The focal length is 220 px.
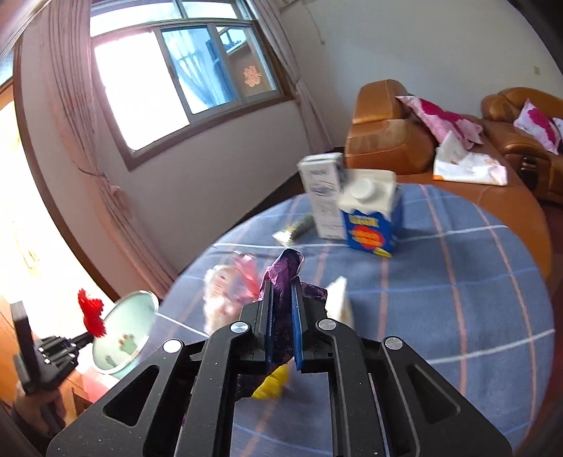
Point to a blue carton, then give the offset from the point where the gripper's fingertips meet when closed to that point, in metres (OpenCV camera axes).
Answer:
(369,218), offset (0.115, -0.052, 0.131)

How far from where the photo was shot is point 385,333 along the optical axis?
0.613ft

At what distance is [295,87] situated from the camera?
2.025 meters

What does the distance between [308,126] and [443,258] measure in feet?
7.873

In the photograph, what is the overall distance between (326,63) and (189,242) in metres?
2.331

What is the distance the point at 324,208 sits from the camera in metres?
0.320

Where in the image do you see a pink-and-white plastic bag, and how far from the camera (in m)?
[229,285], 0.266 m

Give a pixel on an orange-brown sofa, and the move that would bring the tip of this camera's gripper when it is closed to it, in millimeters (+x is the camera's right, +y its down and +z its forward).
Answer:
(387, 130), offset (533, -529, 758)

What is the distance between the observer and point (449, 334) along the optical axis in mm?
147

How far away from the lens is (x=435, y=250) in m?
0.238

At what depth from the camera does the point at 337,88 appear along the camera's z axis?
2014mm

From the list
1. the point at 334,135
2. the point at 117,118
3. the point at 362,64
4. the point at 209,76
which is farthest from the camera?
the point at 334,135

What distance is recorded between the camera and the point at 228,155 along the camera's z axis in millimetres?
1598

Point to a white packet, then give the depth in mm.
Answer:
[340, 299], 220 mm

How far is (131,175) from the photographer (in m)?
1.047

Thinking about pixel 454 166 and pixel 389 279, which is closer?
pixel 389 279

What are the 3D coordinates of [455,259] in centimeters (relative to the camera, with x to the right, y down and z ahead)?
(22.8, 3.7, 21.0)

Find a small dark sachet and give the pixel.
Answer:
[296, 229]

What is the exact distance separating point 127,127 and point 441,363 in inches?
63.47

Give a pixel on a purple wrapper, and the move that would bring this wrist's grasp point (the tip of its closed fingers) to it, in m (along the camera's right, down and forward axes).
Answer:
(283, 271), offset (0.002, -0.016, -0.019)

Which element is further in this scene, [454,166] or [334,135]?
[334,135]

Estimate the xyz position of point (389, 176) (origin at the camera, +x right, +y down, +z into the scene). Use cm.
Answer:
(13.8, -6.7, 24.0)

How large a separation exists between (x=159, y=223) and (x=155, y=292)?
1.433 feet
